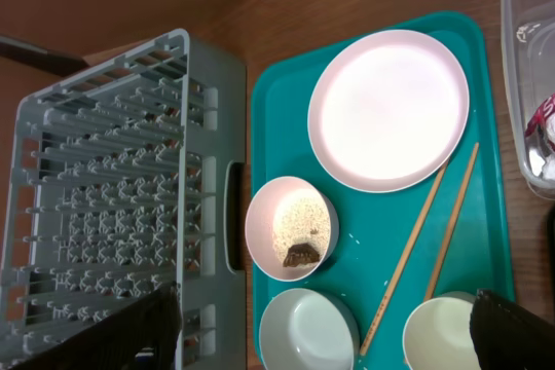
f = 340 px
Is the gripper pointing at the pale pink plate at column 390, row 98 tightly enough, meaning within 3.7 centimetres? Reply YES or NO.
NO
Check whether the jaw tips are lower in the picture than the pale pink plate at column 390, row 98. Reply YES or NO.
YES.
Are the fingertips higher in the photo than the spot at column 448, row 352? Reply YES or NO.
YES.
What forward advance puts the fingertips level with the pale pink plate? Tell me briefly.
Something like 31.8 centimetres.
